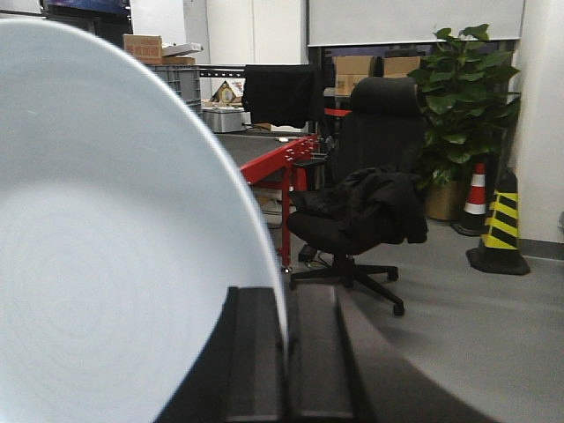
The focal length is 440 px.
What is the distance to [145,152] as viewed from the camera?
14.5cm

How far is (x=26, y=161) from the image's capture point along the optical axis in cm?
16.4

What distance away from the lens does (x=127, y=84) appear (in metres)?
0.140

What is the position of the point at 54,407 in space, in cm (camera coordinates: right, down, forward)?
(-8.0, 7.4, 16.5)

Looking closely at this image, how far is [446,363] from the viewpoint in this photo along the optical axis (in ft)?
6.136

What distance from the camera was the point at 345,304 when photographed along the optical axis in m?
0.108

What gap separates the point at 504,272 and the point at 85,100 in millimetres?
2814

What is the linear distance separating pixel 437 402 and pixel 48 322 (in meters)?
0.144

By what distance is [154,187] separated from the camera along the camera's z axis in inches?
5.87

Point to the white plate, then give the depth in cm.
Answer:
[97, 248], 15.9 cm

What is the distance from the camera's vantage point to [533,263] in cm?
275.0

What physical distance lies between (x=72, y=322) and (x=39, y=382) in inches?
1.04

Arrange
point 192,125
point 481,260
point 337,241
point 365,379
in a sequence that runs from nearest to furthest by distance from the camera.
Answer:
point 365,379
point 192,125
point 337,241
point 481,260

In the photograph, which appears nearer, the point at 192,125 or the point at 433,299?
the point at 192,125

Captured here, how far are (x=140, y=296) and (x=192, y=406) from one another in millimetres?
86

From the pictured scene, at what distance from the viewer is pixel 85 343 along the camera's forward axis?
163 millimetres

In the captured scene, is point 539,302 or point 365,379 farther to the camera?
point 539,302

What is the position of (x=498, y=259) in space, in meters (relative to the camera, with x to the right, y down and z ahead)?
(1.242, 0.352, 2.663)
